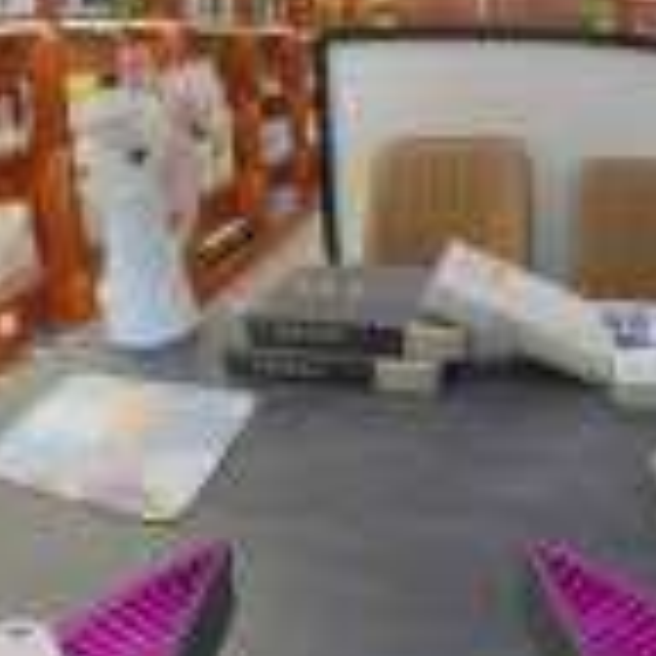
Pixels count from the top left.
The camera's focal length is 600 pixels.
How far away does point (317, 256) sit from the point where this was shot? 3.57 m
Find the distance between point (119, 105) and point (99, 181). 0.09 m
Compared with the grey worktop at (351, 570), is point (345, 208) farther from the camera? True or false? True
What's the distance between point (269, 78) and the grey worktop at (351, 570)? 3.73 m
distance camera point (119, 105) 0.59 m
Say the depth of point (99, 181). 0.63 m
Point (269, 78) is how far from the camera? 3.64 m
